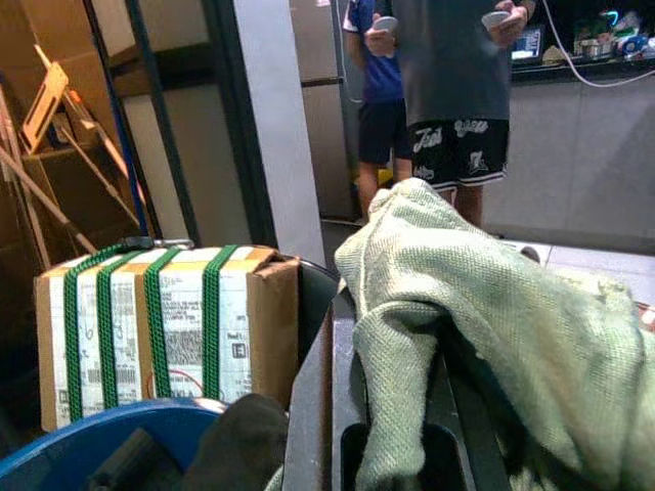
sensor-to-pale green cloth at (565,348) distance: 2.7 inches.
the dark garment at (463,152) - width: 6.6 inches.
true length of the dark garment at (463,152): 9.4 inches.
